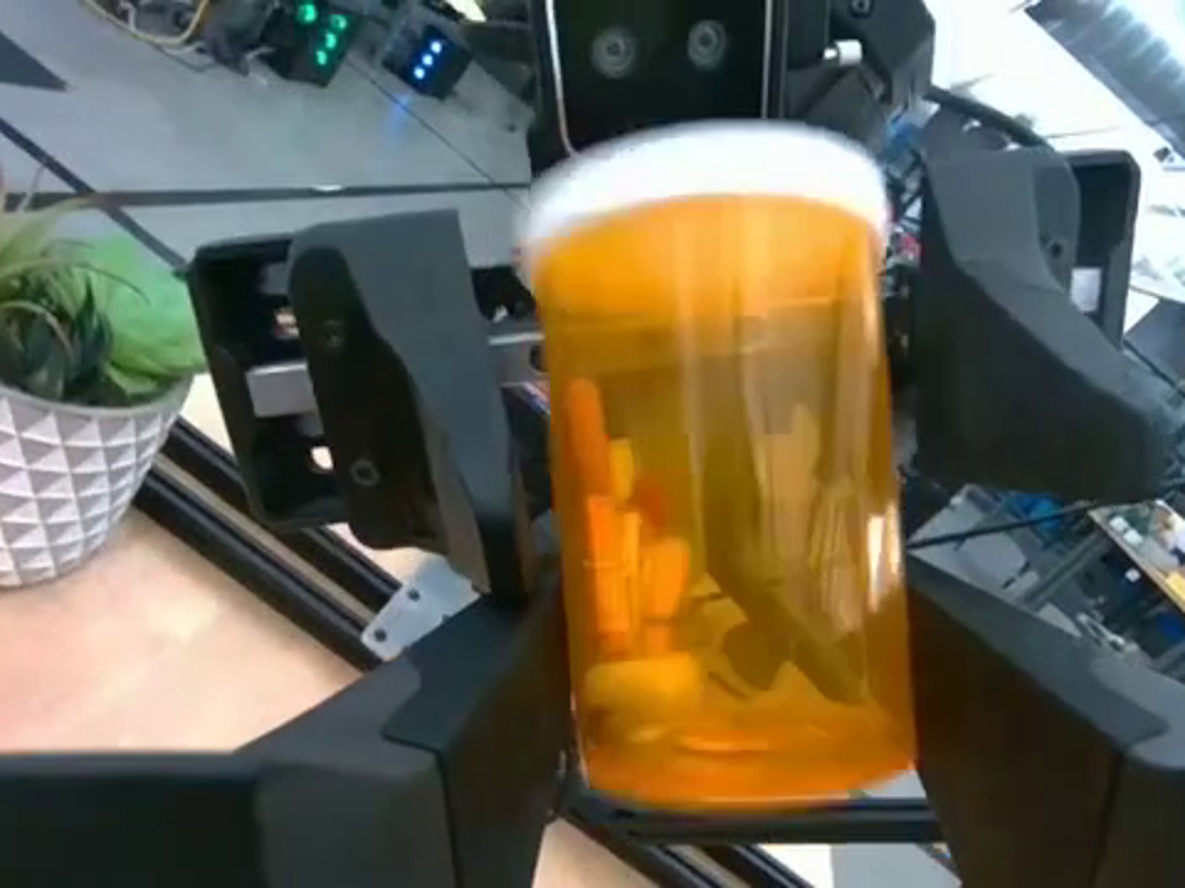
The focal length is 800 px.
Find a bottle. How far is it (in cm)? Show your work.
Location: (702, 238)
Edge pixels: (697, 127), (736, 806)
Span in the image = √((736 − 697)² + (806 − 127)²) = 680 px
Physical span ≈ 7.3 cm
Depth = focal length × physical span ÷ span in the image = 800 × 7.3 ÷ 680 = 8.6 cm
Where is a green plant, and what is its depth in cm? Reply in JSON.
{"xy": [48, 309], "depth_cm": 35.3}
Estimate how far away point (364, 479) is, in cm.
14.1
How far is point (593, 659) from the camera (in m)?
0.091
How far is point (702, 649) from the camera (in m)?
0.087
